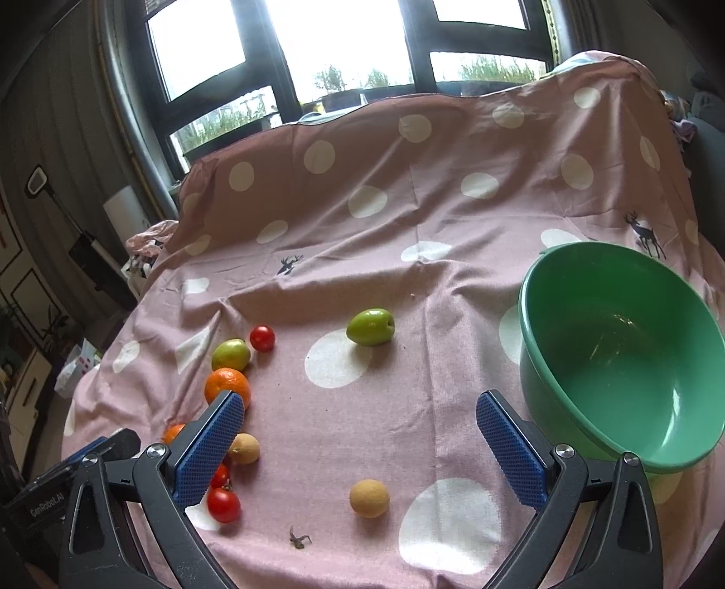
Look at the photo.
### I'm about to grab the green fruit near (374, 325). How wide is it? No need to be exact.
About 44mm.

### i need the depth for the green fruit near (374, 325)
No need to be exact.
About 251mm.

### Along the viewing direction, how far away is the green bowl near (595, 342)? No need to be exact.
About 192mm.

